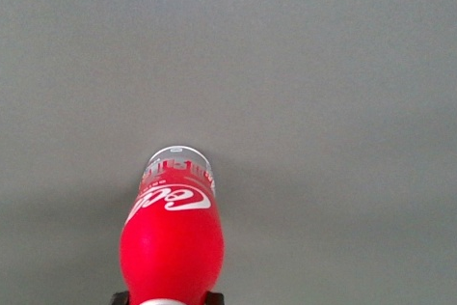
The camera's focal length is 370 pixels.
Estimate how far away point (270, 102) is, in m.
0.27
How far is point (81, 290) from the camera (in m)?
0.32
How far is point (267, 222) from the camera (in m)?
0.30
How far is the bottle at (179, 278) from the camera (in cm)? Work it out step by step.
Actual span ≈ 3.5 cm
Edge pixels: (125, 277), (216, 279)
Apparent span = √((216 - 125)² + (279 - 277)²) = 91 px
Depth = focal length · actual span / apparent span = 370 · 3.5 / 91 = 14.2 cm
